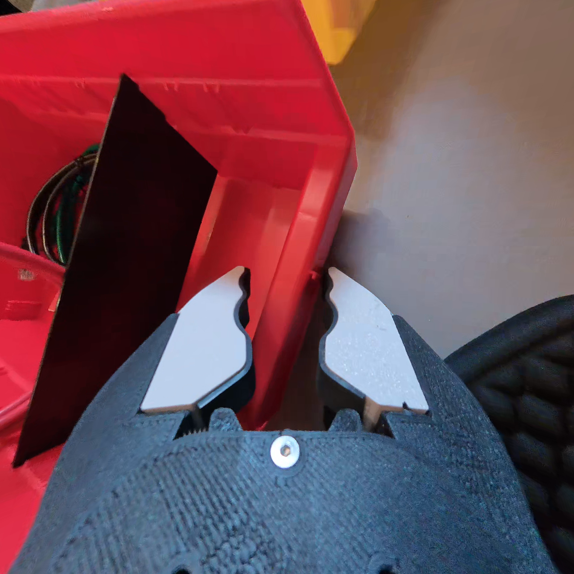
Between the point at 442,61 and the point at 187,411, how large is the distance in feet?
0.71

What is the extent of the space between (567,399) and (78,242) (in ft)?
0.72

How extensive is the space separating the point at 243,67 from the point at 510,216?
143 mm

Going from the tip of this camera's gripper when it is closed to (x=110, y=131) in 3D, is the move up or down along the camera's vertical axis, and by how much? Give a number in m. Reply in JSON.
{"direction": "up", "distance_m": 0.060}

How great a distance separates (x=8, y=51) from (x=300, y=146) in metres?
0.16

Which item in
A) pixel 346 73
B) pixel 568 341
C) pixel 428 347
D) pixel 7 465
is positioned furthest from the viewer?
pixel 346 73

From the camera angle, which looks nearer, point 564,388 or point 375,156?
point 564,388

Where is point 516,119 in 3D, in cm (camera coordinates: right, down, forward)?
(12.1, -8.9, 12.7)

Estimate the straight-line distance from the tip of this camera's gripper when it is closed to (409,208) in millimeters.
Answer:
82

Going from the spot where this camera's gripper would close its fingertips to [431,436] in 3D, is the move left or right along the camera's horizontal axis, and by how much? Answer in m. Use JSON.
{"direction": "right", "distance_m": 0.034}

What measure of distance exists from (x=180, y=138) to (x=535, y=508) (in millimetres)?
241

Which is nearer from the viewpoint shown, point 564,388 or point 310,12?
point 564,388

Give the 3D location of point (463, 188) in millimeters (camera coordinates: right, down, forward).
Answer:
(98, -55, 133)

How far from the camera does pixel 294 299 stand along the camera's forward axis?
10.5 centimetres

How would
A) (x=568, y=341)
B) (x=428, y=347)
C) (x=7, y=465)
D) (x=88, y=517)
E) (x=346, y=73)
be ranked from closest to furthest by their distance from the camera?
1. (x=88, y=517)
2. (x=428, y=347)
3. (x=568, y=341)
4. (x=7, y=465)
5. (x=346, y=73)

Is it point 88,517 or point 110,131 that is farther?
point 110,131

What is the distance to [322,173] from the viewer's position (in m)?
0.10

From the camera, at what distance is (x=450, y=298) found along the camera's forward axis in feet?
0.43

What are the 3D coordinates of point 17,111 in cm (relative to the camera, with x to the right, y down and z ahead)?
(-21.8, -14.2, 19.5)

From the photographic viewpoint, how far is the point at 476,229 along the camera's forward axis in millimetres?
130

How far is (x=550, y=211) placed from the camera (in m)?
0.12

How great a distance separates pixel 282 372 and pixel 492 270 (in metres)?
0.12

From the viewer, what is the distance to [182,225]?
15.8cm

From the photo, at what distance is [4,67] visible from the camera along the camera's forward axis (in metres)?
0.14

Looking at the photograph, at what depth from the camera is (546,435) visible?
0.10 meters

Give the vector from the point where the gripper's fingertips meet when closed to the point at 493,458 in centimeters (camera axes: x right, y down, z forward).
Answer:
(4.5, 4.7, -9.1)

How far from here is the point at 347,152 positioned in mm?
102
